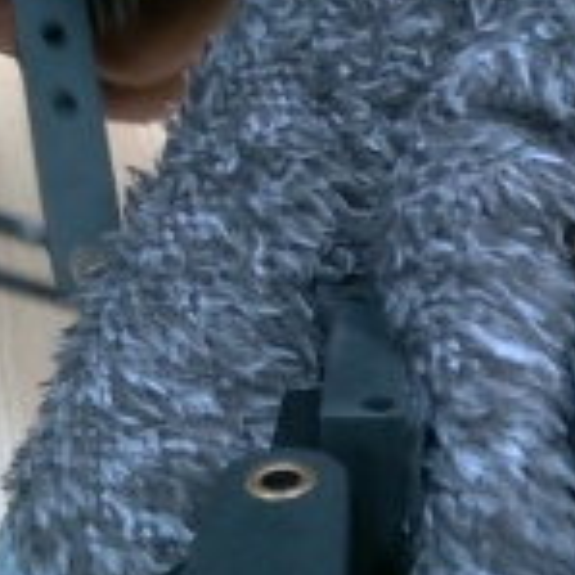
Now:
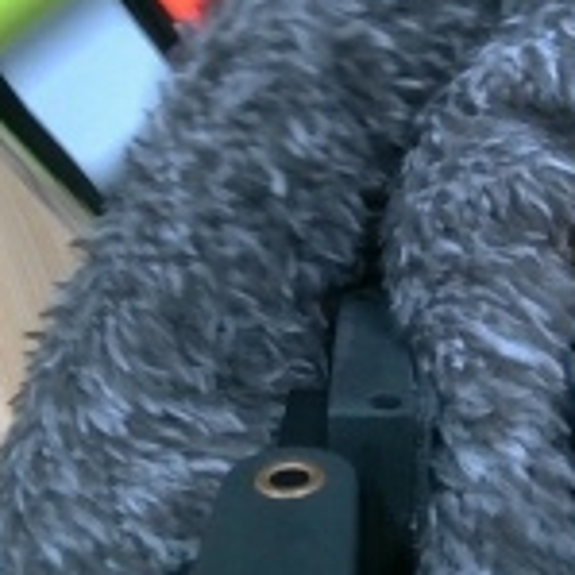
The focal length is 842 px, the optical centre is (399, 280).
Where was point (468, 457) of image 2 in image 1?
moved
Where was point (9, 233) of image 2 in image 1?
hidden
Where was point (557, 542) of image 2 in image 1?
moved
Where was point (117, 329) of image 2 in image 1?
moved
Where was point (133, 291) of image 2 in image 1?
moved
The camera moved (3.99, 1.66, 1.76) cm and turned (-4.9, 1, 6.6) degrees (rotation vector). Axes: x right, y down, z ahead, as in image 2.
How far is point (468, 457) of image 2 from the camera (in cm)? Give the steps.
Match in image 1: it moved, so can't triangulate
Depth by eye ≈ 7.7 cm
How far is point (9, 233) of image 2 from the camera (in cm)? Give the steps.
Match in image 1: hidden, so can't triangulate
Depth by eye ≈ 24.4 cm
